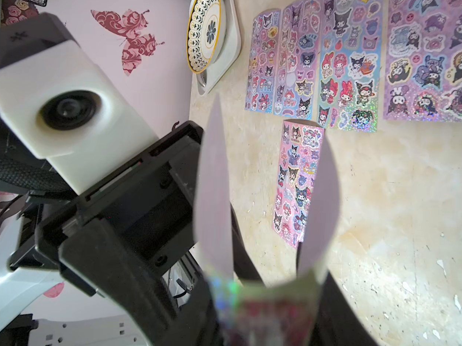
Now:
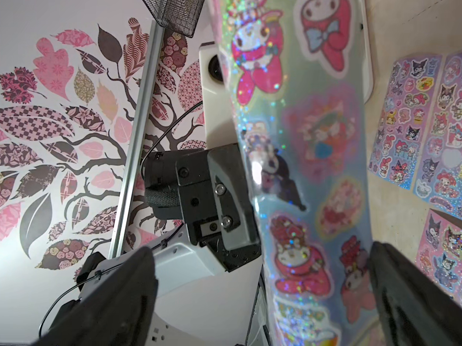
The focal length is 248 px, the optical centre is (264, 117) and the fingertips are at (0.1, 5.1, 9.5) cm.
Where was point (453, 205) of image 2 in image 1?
[294, 110]
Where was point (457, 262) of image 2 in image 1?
[298, 145]
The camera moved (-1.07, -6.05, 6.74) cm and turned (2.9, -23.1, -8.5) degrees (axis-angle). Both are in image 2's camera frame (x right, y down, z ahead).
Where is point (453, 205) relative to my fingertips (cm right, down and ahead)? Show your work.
Same point in image 1: (294, 110)
Lens distortion: small, but non-square pixels can throw off triangulation
Estimated depth ≈ 26.3 cm
Right of the camera ≈ 20.2 cm
Down from the camera ≈ 8.8 cm
From the fingertips = (right, down, depth) − fingertips = (20.2, 8.8, 26.3) − (0.1, 5.1, 9.5) = (20.1, 3.7, 16.8) cm
Between the fingers? no
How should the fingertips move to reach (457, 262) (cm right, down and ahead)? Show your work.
Same point in image 1: (298, 145)
Lens distortion: small, but non-square pixels can throw off triangulation
Estimated depth ≈ 25.1 cm
Right of the camera ≈ 19.6 cm
Down from the camera ≈ 13.7 cm
From the fingertips = (right, down, depth) − fingertips = (19.6, 13.7, 25.1) − (0.1, 5.1, 9.5) = (19.5, 8.6, 15.6) cm
Between the fingers? no
